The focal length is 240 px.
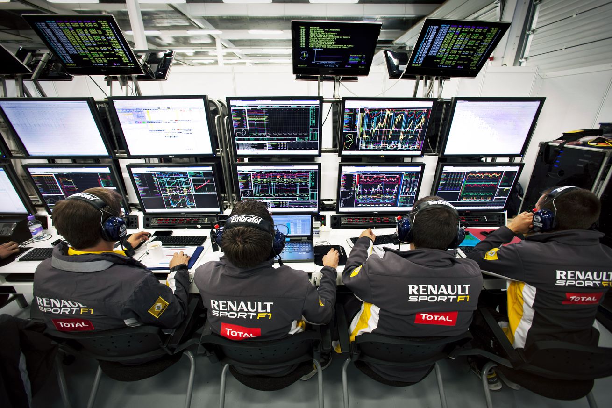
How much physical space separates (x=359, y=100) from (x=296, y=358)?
4.82 feet

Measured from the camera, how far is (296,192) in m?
1.72

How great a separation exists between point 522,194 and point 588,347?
258 centimetres

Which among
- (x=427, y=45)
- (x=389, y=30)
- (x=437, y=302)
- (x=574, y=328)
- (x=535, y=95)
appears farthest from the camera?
(x=389, y=30)

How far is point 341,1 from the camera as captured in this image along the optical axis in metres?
3.69

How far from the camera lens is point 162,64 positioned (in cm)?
172

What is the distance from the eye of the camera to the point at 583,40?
2.92m

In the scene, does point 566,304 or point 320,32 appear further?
point 320,32

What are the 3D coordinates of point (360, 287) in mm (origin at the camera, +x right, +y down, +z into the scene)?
(247, 380, 1076)

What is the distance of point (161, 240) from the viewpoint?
1696 millimetres

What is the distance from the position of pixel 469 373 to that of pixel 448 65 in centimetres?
206

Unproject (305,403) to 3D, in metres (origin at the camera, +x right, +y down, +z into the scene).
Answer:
(0.00, 1.21, 1.44)

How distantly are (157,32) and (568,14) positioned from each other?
25.4ft

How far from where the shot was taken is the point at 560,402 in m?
1.45

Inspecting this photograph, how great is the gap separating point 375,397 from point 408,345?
77 centimetres

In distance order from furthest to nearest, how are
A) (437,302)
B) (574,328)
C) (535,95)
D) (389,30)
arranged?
(389,30) > (535,95) > (574,328) > (437,302)

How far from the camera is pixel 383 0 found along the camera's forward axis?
5004mm

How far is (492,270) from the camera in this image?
49.4 inches

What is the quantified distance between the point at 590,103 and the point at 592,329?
2898mm

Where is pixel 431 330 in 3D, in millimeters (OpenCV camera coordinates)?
(525, 528, 989)

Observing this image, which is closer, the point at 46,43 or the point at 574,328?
the point at 574,328

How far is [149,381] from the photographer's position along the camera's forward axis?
1547 millimetres

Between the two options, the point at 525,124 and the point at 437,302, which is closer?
the point at 437,302
